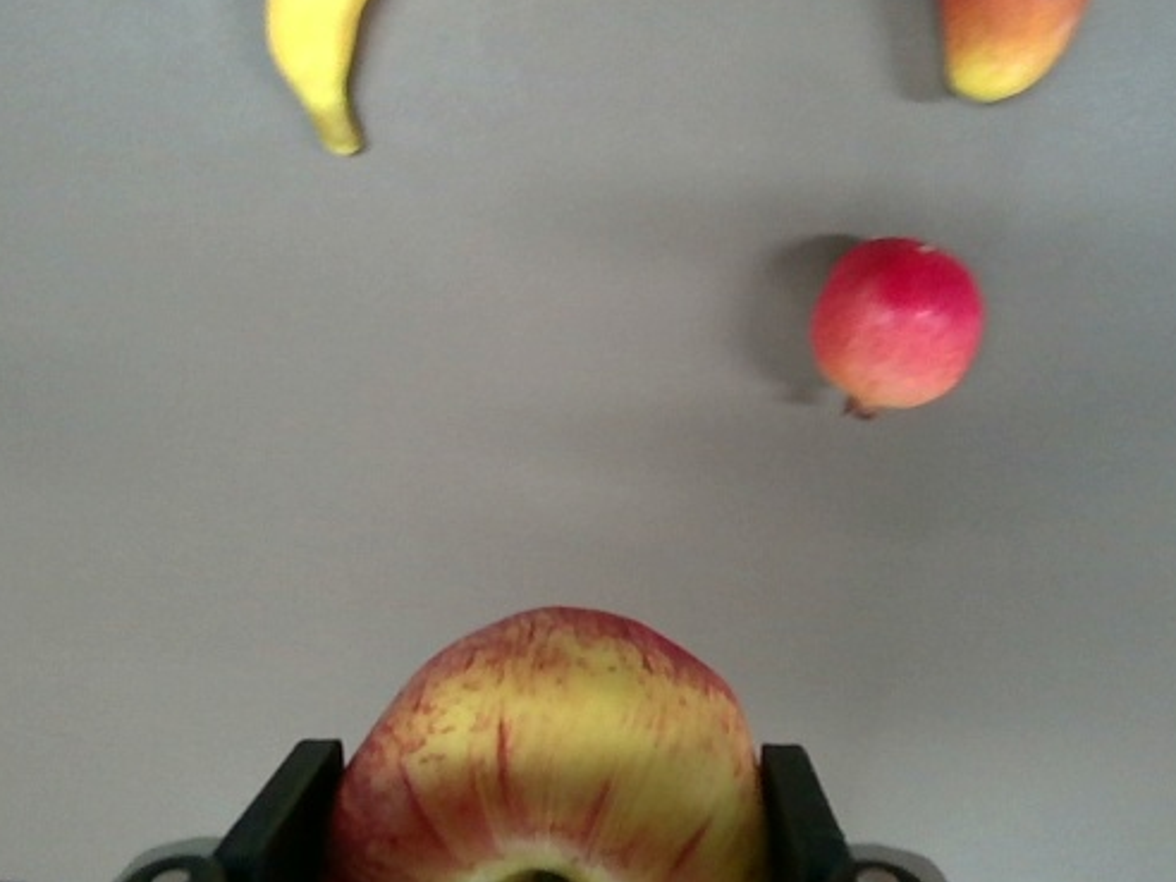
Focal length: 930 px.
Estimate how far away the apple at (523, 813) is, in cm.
13.5
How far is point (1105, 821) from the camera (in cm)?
60.1
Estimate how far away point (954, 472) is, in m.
0.511
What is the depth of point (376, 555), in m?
0.527
